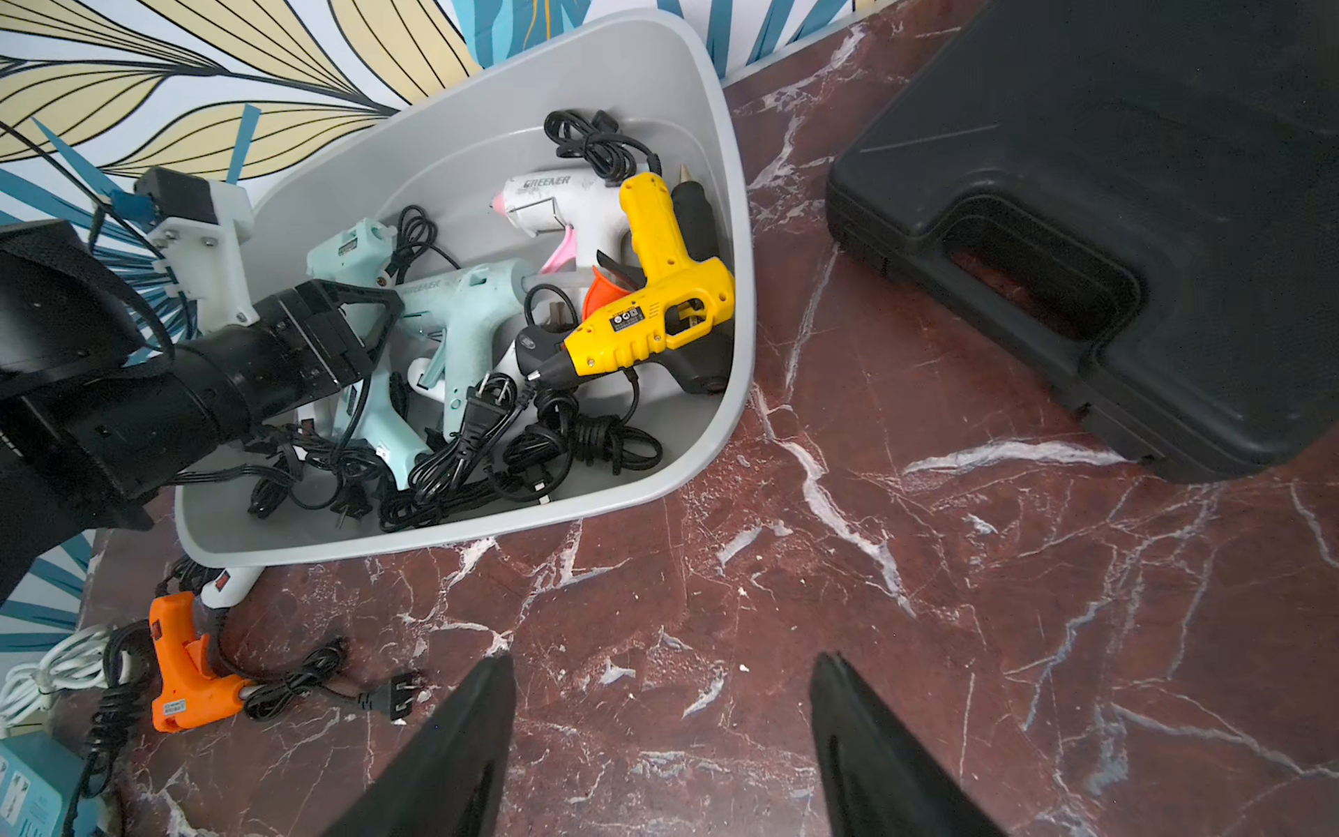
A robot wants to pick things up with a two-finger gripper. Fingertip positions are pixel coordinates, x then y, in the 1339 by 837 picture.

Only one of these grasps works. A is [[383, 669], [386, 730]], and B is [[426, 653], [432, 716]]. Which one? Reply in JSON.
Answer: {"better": "A", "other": "misses"}

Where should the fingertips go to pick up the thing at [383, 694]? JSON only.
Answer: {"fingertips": [[387, 669], [394, 738]]}

